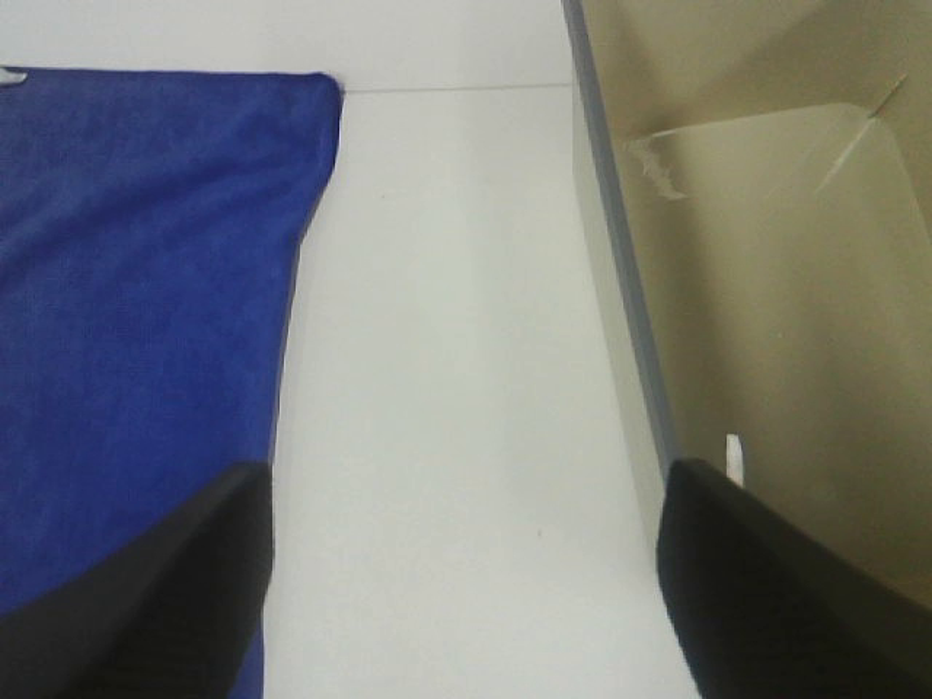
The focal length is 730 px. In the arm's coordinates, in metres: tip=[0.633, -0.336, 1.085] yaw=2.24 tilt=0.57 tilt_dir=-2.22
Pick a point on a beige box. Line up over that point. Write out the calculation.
Beige box: pixel (756, 291)
Where the gripper would land: (539, 472)
Error right in the picture ≈ 0.144 m
Error up in the picture ≈ 0.117 m
Picture right, in the arm's axes = (cos(yaw), sin(yaw)) = (cos(2.24), sin(2.24)) = (-0.620, 0.784)
Picture up, in the arm's axes = (-sin(yaw), cos(yaw)) = (-0.784, -0.620)
Move = error right * picture right + error up * picture up = 0.144 * (-0.620, 0.784) + 0.117 * (-0.784, -0.620) = (-0.181, 0.040) m
Target = tip + move = (0.633, -0.336) + (-0.181, 0.040) = (0.452, -0.296) m
Length of the move = sqrt((-0.181)^2 + 0.040^2) = 0.185 m
Already lined up (within 0.02 m)? 0.185 >= 0.02, so no
